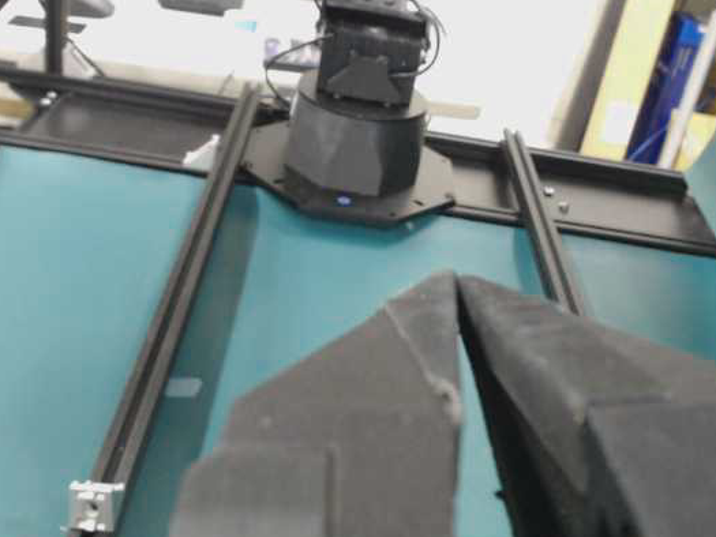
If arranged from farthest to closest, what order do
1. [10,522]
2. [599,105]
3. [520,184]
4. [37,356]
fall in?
[599,105]
[520,184]
[37,356]
[10,522]

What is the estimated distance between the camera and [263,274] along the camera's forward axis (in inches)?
27.63

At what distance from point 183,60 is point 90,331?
749 mm

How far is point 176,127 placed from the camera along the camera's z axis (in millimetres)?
916

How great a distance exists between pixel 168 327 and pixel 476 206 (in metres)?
0.38

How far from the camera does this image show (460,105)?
134.2 centimetres

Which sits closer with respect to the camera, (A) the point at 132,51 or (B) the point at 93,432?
(B) the point at 93,432

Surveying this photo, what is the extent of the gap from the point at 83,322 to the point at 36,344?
3.8 centimetres

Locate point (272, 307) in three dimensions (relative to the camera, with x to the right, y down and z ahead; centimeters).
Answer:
(-6.4, 2.9, 66.4)

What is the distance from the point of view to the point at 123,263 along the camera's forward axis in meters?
0.68

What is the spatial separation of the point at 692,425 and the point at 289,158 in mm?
765

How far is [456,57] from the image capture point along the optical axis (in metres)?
1.54

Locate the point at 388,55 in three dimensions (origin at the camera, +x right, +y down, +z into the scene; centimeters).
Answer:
(2.5, -17.7, 73.6)

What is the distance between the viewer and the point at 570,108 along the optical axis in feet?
7.91

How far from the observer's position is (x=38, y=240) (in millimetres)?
691

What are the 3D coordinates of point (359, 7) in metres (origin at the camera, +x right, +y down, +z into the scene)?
(0.001, -0.209, 0.708)

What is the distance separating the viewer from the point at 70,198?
2.470 ft

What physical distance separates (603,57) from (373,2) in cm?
176.7

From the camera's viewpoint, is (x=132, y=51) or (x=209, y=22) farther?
(x=209, y=22)

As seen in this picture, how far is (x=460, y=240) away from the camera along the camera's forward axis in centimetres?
80.6

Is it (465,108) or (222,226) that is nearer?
(222,226)

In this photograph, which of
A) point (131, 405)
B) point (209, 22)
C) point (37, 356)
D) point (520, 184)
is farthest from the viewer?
point (209, 22)

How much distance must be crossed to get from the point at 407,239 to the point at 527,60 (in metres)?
1.64
